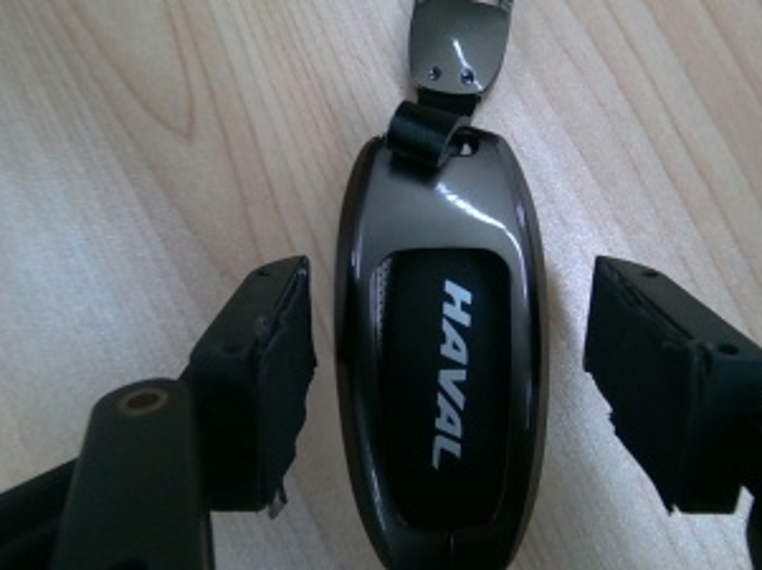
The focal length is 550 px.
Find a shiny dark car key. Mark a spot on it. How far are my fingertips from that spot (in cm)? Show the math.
Where the fingertips would meet: pixel (447, 297), depth ≈ 11.2 cm
Shiny dark car key: pixel (439, 335), depth ≈ 10.5 cm
Ahead = object depth − fingertip depth = 10.5 − 11.2 = -0.7 cm
Right of the fingertips ≈ -0.2 cm
Down from the fingertips ≈ 0.7 cm
Distance = √(ahead² + right² + down²) = √((-0.7)² + (-0.2)² + 0.7²) = 1.0 cm
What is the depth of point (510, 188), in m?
0.096
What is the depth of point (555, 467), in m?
0.119
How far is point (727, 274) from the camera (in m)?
0.120
